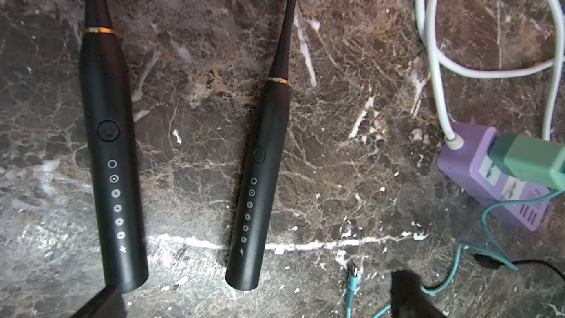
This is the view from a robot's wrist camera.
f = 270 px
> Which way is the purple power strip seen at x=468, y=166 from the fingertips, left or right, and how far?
right 19.6 cm
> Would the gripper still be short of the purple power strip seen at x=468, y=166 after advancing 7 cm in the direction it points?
yep
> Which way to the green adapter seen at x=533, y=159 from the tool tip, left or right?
right
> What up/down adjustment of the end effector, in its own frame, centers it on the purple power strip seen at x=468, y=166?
down 4.4 cm
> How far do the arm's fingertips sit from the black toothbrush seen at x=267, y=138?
about 10.0 cm
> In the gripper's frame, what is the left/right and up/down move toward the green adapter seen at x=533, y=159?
right 22.9 cm; down 2.5 cm
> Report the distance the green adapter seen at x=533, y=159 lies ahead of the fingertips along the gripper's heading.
about 13.3 cm
